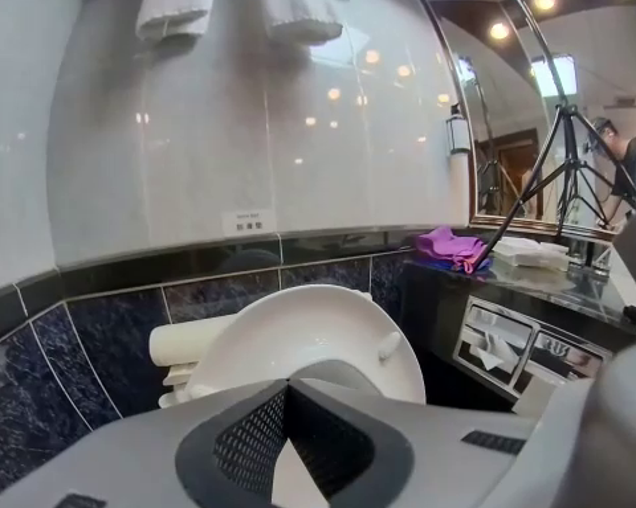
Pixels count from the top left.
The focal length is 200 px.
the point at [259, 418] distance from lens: 6.9 cm
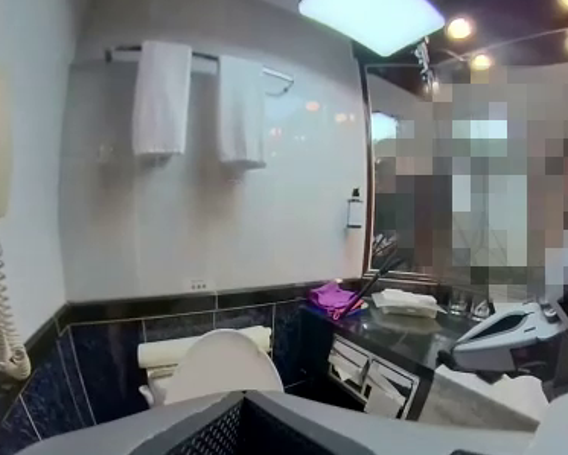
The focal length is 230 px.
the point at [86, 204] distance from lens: 49.7 cm
